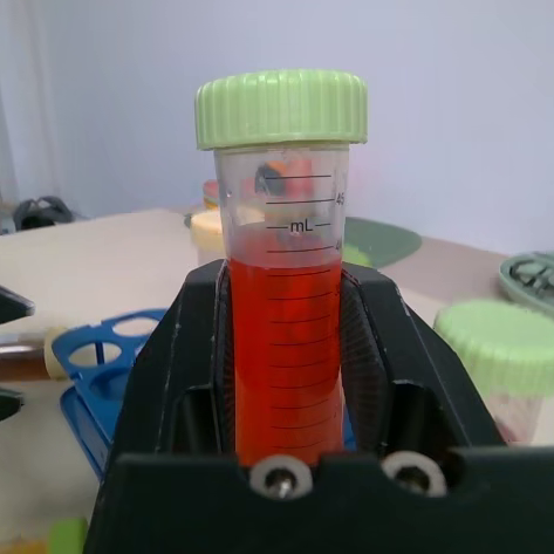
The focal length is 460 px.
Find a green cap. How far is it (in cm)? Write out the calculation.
Location: (275, 105)
Opposite edges: (195, 111), (367, 104)
Apparent size = sqrt((367 - 195)**2 + (111 - 104)**2) = 172 px
True size ~ 3.0 cm
Depth = focal length * true size / apparent size = 460 * 3.0 / 172 = 8.0 cm
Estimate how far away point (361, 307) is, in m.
0.081
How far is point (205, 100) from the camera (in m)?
0.080
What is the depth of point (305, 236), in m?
0.085
